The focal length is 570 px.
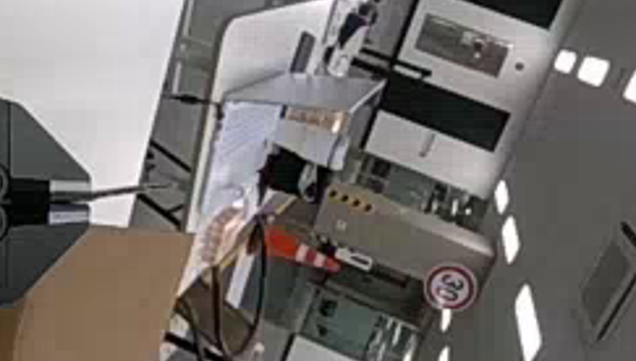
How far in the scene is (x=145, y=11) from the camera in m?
0.486

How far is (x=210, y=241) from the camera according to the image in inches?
47.85

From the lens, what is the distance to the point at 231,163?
3.879ft

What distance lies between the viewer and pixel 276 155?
4.945 feet

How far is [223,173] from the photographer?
1151mm

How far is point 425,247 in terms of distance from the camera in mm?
8128

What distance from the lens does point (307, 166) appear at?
1.513 metres

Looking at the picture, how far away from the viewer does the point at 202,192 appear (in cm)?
109.3

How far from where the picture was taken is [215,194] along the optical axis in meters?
1.155
